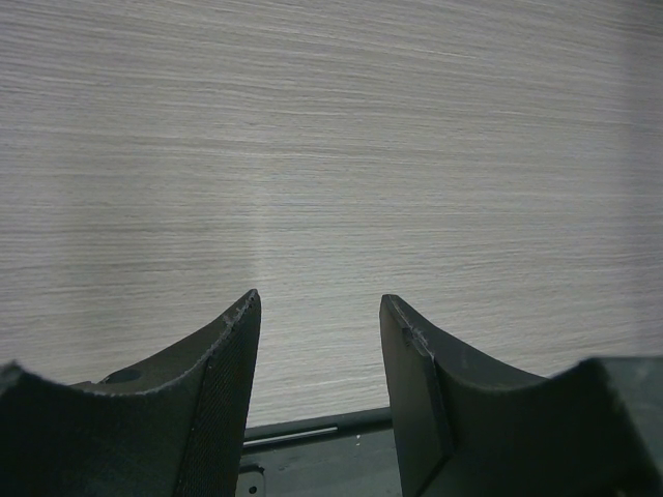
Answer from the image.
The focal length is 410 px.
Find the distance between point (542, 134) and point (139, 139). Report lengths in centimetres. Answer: 38.7
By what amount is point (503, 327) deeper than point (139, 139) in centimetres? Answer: 10.6
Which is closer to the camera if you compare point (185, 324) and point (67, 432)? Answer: point (67, 432)
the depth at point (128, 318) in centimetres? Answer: 29.9
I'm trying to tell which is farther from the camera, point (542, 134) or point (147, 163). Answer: point (542, 134)
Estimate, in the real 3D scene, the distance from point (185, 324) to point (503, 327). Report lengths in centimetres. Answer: 30.2
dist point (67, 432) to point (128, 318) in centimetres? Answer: 28.7
